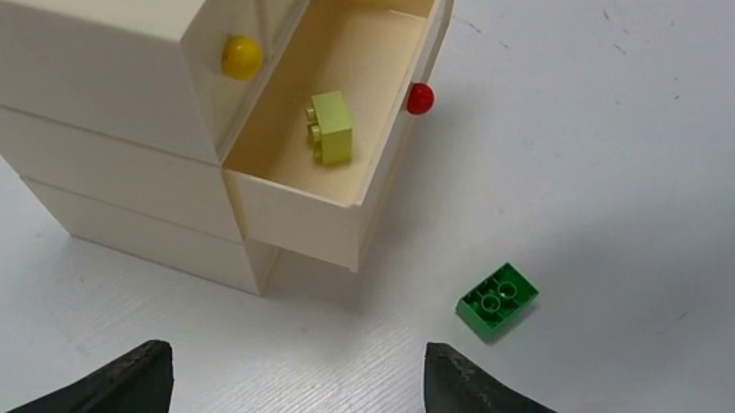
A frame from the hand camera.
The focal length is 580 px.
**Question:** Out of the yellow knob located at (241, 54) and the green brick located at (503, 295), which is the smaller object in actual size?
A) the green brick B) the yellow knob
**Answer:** B

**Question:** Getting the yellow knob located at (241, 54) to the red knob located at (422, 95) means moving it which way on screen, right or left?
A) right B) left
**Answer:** A

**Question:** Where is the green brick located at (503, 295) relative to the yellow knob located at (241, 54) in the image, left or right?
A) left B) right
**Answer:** B

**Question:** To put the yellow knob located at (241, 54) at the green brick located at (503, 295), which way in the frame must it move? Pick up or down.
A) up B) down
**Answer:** B

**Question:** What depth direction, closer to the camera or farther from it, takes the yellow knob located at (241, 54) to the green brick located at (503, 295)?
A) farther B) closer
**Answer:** A

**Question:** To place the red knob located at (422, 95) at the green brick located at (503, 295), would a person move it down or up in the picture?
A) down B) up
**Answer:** A

